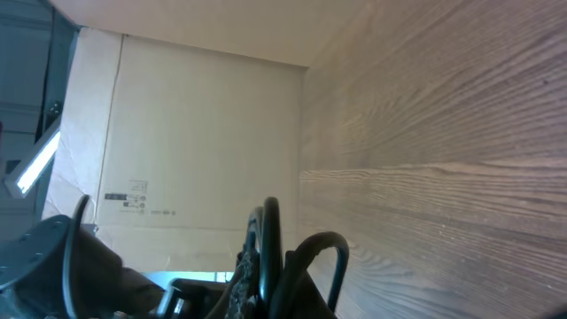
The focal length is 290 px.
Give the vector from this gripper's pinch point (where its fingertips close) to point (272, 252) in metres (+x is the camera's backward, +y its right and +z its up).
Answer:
(0.010, -0.002, 0.007)

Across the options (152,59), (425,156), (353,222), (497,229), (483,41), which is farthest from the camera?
(152,59)

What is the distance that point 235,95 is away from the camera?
1086 millimetres

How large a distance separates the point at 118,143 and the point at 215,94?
14.86 inches

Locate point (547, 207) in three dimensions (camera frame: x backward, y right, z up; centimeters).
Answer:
(-26.4, 24.7, -4.6)

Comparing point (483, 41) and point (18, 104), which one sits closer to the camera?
point (483, 41)

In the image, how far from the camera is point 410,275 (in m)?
0.44

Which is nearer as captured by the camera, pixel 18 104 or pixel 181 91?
pixel 181 91

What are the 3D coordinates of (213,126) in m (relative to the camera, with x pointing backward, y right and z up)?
(-1.055, -0.249, 0.117)

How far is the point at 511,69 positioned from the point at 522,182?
0.402ft

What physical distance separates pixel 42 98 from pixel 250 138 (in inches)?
72.00

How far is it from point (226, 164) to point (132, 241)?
40.1 centimetres

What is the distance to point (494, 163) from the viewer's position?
1.040 ft

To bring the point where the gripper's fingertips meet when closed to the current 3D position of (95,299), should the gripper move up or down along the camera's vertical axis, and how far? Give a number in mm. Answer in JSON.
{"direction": "down", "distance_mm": 65}

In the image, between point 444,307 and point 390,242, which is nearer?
point 444,307

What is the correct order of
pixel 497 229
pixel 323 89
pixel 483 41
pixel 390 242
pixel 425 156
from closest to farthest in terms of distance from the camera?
1. pixel 497 229
2. pixel 483 41
3. pixel 425 156
4. pixel 390 242
5. pixel 323 89

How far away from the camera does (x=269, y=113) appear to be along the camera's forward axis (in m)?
1.11

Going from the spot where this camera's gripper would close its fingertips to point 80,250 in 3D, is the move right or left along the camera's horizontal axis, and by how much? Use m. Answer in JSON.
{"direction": "left", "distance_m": 0.140}

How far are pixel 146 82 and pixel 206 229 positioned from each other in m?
0.56

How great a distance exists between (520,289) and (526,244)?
1.80 inches

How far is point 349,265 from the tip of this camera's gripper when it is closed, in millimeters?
597

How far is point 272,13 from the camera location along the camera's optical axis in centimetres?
71.6

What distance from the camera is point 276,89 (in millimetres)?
1124

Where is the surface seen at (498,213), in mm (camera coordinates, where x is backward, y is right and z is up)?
(-309, 236, -61)

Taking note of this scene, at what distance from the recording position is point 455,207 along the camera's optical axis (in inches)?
14.36

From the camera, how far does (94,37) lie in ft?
3.26

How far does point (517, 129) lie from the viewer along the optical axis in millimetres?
296
